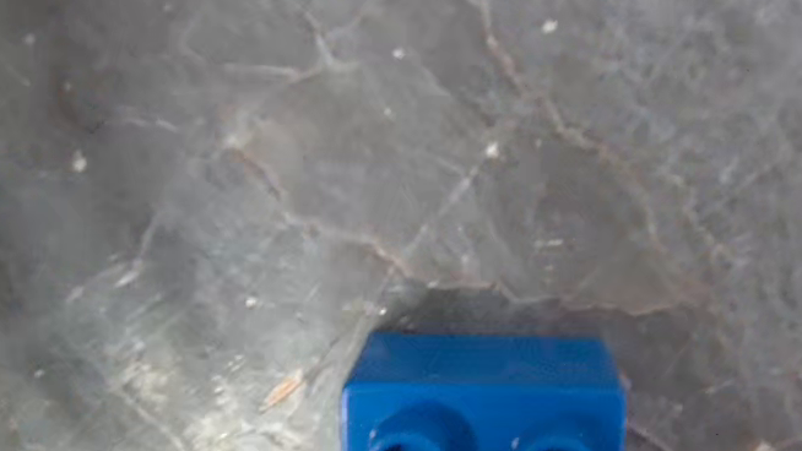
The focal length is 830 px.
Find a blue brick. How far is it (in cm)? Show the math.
Position in the image: (483, 424)
Edge pixels: (344, 427), (622, 437)
Apparent size = √((622 - 344)² + (437 - 427)²) = 278 px
Physical size ≈ 3.2 cm
Distance = focal length × physical size / apparent size = 830 × 3.2 / 278 = 9.6 cm
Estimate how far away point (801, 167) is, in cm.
10.4
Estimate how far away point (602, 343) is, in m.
0.107
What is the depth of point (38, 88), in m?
0.105
